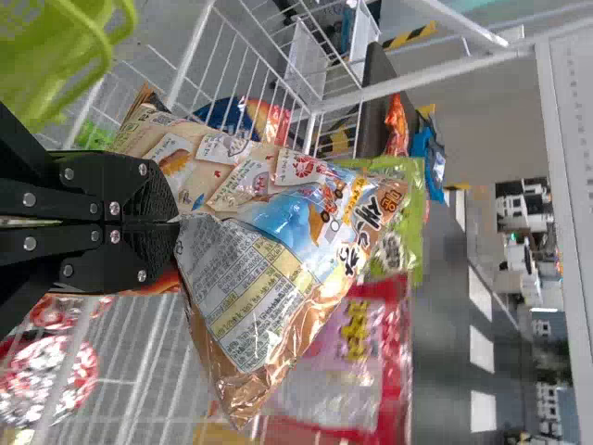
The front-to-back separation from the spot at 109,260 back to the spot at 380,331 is 10 inches.
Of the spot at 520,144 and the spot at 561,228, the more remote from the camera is the spot at 520,144.
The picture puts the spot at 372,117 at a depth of 52 inches.
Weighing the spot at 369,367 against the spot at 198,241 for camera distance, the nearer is the spot at 198,241.
